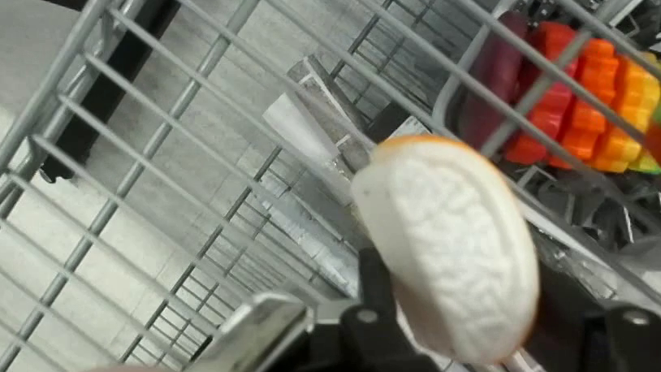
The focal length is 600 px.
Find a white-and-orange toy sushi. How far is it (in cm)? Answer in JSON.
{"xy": [455, 251], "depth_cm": 14.6}
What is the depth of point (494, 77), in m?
0.56
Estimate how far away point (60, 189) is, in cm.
99.5
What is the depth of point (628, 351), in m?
0.11
